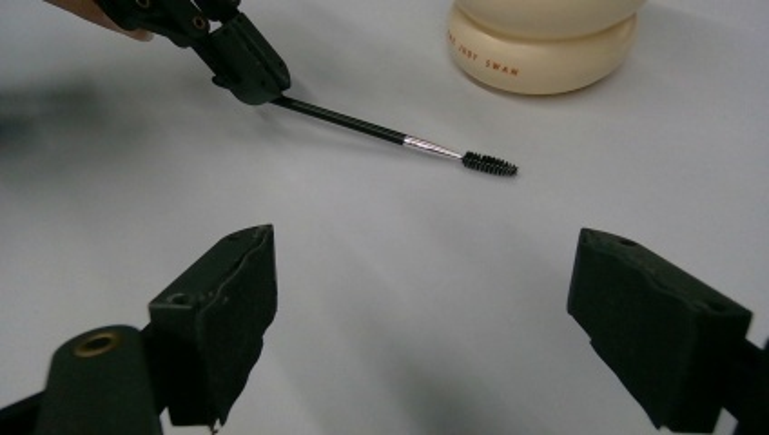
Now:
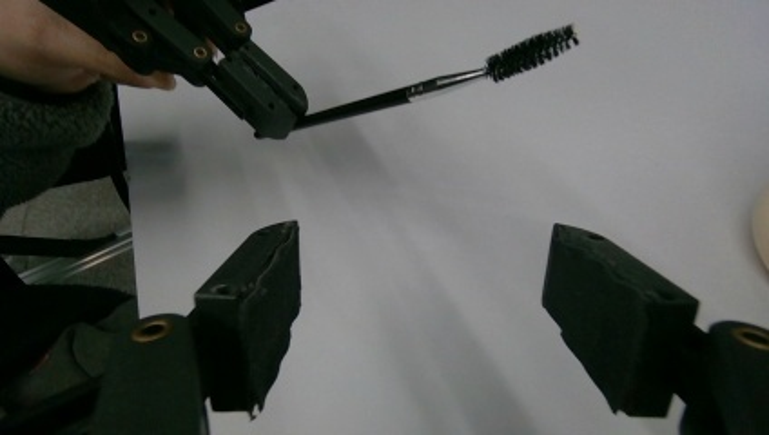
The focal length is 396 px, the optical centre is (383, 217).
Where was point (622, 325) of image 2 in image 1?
on the gripper
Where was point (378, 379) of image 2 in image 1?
[166, 194]
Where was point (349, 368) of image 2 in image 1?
[141, 194]
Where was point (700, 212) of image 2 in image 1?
[422, 42]
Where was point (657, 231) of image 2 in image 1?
[391, 57]
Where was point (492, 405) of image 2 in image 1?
[258, 185]
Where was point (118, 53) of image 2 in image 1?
moved
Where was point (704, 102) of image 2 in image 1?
out of view
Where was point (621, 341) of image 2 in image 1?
on the gripper
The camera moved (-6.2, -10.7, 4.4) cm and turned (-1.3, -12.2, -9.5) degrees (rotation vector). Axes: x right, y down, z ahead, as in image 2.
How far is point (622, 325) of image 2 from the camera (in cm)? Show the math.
In image 1: it moves with the camera, so can't triangulate
Depth ≈ 7.1 cm
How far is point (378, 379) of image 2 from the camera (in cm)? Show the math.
In image 1: (166, 194)
Lens distortion: small
Without the rotation = (166, 194) rotated by (1.3, 12.2, 9.5) degrees = (272, 161)
Disparity in y = 161 - 379 = -218 px
Pixels from centre = 161 - 217 = -56 px
Depth = (focal length · move down - pixels from centre · move ahead) / disparity = (396 · (-10.7) - (-56) · 4.4) / (-218) = (-4237.2 - (-246.4)) / (-218) = -3990.8 / (-218) = 18.3 cm
